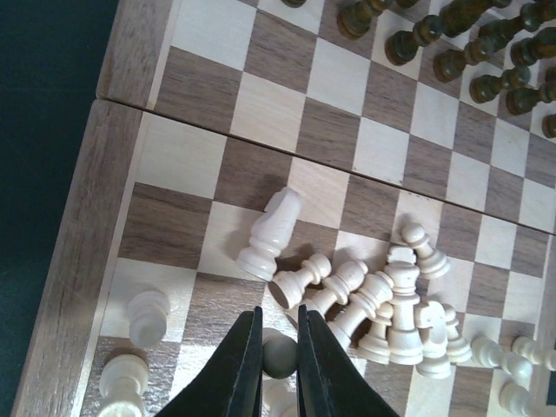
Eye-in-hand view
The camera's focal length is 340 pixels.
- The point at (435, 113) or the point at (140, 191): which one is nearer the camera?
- the point at (140, 191)
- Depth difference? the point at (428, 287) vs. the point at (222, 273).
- 40 mm
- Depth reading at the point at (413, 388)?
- 179 mm
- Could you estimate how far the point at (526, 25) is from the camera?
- 177 mm
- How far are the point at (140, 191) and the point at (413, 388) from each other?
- 168 mm
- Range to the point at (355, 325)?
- 153 mm
